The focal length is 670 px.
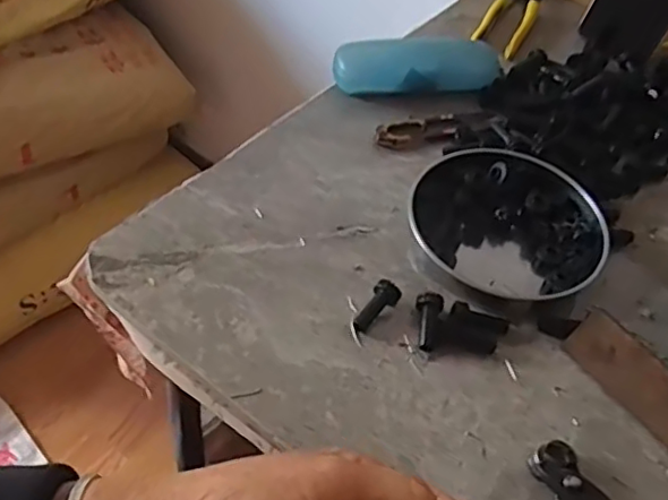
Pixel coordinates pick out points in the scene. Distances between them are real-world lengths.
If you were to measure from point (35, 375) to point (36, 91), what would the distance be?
0.506 m

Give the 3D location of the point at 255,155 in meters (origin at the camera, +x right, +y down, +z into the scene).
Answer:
(-0.062, -0.075, 0.530)

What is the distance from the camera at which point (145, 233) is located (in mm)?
465

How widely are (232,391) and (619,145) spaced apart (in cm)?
40.3

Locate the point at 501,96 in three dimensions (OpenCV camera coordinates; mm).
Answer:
(154, -141, 620)

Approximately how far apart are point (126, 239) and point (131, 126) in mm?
847

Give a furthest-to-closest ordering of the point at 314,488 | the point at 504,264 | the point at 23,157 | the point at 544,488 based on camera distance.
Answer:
the point at 23,157, the point at 504,264, the point at 544,488, the point at 314,488

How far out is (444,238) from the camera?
480 mm

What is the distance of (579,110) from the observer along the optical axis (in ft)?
1.979

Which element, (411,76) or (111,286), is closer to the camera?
(111,286)

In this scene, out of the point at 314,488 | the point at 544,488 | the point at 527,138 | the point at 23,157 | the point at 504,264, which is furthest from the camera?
the point at 23,157

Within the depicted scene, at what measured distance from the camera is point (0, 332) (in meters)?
1.206

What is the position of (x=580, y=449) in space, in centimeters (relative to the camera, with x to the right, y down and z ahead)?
(14.7, 12.0, 40.2)

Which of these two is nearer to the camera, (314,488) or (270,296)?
(314,488)

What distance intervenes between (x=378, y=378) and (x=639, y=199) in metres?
0.293

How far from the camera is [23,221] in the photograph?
3.773 ft

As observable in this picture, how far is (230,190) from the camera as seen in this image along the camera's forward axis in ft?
1.640

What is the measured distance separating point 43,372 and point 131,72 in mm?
563

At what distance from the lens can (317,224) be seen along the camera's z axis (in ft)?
1.612

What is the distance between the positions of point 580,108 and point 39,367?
1.029 m

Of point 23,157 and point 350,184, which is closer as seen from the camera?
point 350,184

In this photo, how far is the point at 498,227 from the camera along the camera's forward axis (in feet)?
1.694

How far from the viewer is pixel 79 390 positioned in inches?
48.03
